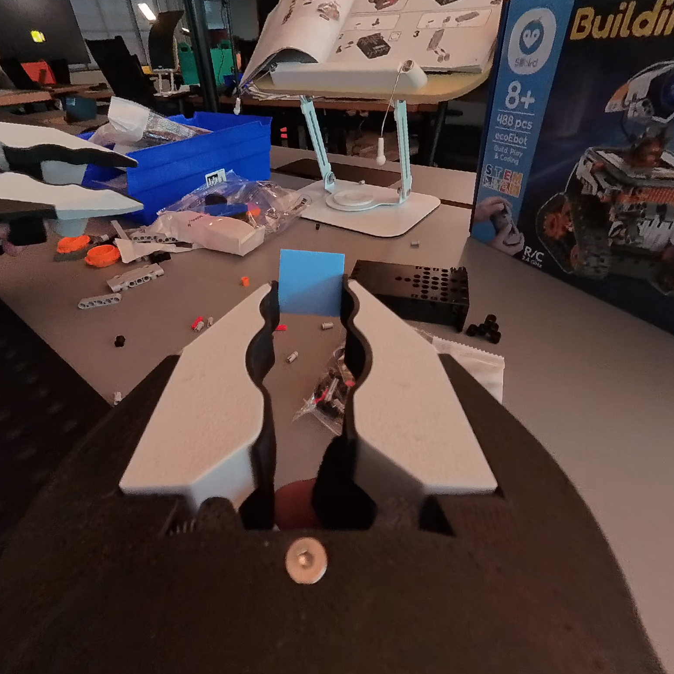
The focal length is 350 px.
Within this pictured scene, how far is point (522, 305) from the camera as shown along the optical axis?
1.102 ft

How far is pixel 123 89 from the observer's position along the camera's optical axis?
2209 millimetres

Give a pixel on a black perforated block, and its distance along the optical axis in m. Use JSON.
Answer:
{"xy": [417, 293], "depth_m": 0.309}

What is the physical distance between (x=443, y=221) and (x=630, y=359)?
27.7 cm

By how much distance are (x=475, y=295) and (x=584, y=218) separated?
4.27 inches

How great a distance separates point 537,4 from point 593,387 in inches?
11.89

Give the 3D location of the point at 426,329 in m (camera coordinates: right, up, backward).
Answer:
(0.075, 0.008, -0.310)

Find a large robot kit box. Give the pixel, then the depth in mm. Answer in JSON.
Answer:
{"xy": [616, 126], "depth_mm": 271}

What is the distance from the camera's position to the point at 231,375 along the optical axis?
8.5 centimetres

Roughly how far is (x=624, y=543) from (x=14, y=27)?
7.614 m

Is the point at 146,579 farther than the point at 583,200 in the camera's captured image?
No

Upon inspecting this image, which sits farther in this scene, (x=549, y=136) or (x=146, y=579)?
(x=549, y=136)

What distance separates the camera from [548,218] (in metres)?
0.347

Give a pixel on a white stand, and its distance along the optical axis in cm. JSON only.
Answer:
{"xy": [363, 198], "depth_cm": 52.0}

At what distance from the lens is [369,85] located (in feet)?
1.242

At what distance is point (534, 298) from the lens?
343 millimetres

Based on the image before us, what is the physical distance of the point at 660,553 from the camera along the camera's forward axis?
0.605 feet

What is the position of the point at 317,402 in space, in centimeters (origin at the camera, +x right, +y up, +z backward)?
(-1.5, -4.3, -23.9)

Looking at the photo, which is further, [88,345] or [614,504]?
[88,345]

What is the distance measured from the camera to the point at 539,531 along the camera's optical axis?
6.1 centimetres
